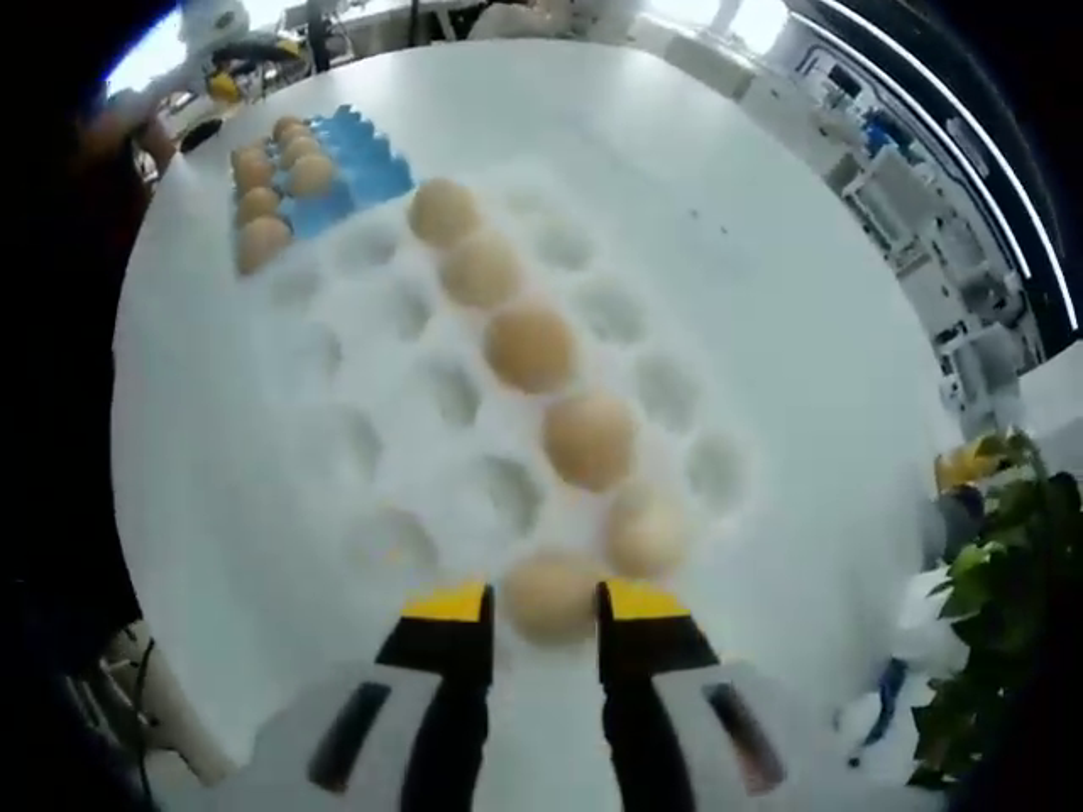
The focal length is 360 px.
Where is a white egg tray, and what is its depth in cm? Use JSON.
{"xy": [430, 482], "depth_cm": 15.0}
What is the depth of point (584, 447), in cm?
14.7
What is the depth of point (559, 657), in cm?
15.0
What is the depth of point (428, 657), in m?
0.07
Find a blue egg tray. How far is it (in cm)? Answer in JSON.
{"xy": [374, 173], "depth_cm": 19.9}
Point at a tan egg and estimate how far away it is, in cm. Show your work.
Position in the image: (588, 430)
Edges: (589, 393), (589, 489)
Size in pixels = 489 - 393 = 96 px
Real size: about 4.2 cm
Depth = focal length * real size / size in pixels = 360 * 4.2 / 96 = 15.8 cm
